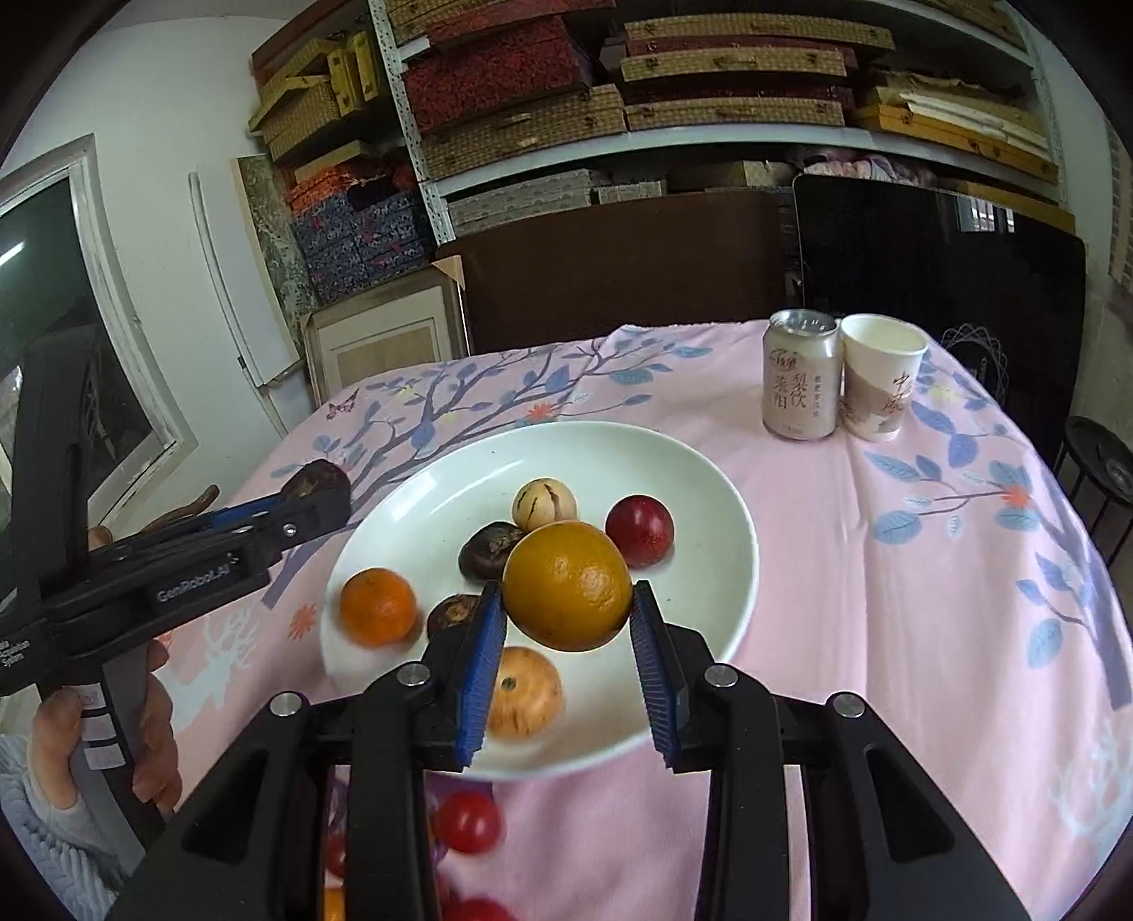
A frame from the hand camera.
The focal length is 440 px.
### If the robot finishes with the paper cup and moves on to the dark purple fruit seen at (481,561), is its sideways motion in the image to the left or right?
left

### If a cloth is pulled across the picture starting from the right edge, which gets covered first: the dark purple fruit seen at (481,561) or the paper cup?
the paper cup

